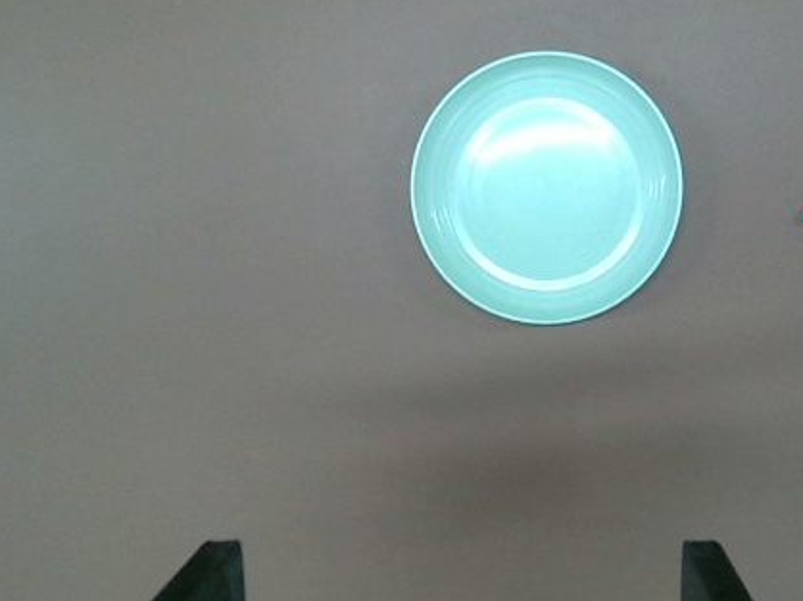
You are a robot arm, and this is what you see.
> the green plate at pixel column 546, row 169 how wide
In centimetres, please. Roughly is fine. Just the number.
20
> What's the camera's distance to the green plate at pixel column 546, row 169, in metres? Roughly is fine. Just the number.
0.56
